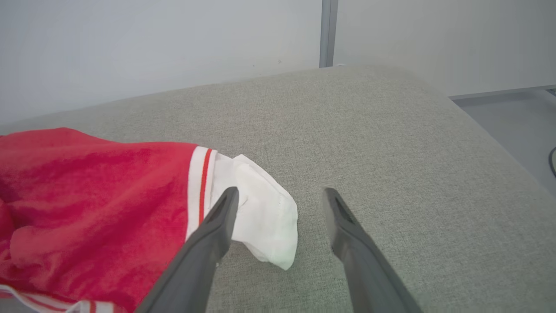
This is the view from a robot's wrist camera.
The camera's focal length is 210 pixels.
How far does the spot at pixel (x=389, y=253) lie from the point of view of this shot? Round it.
approx. 16cm

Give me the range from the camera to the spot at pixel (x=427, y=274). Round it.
approx. 15cm

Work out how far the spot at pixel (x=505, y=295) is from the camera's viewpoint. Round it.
approx. 13cm

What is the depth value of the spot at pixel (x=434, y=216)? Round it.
approx. 18cm

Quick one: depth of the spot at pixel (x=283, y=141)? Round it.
approx. 24cm

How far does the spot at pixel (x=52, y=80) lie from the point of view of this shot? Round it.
approx. 46cm

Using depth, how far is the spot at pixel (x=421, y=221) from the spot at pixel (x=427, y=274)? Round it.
approx. 4cm

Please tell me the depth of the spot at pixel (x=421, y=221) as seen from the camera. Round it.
approx. 17cm

